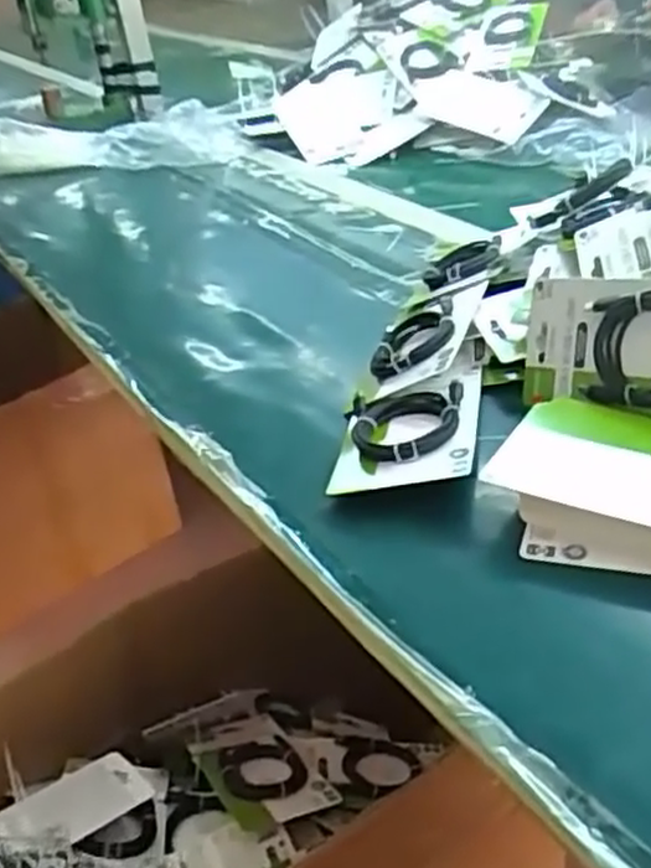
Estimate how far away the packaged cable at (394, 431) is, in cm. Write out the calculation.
Opposite edges: (325, 492), (480, 369)
True size ≈ 14.7 cm
Size in pixels = √((480 - 325)² + (492 - 369)²) = 198 px
Focal length ≈ 870 px
Depth = focal length · true size / size in pixels = 870 · 14.7 / 198 = 64.6 cm
